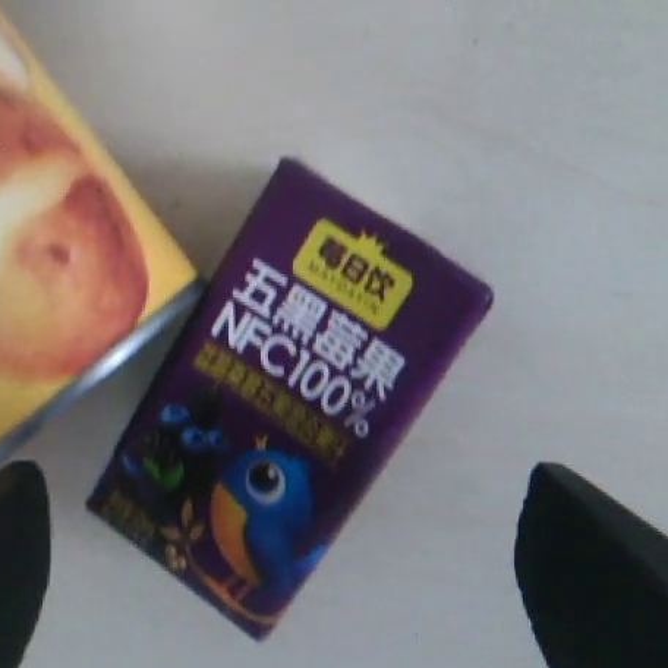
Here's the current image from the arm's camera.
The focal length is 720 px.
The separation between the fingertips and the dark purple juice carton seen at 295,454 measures 1.1 in.
